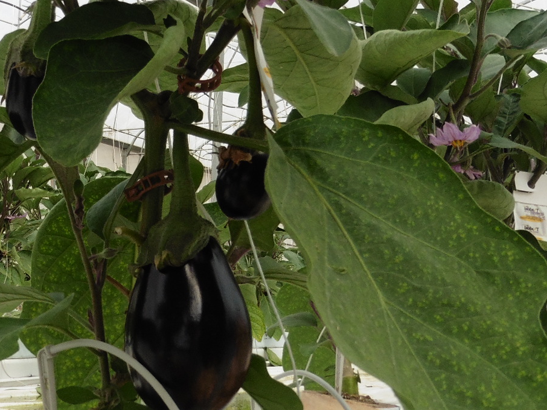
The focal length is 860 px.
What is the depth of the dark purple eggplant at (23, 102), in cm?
61.0
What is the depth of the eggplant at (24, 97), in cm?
61.0
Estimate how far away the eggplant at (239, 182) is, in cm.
69.0
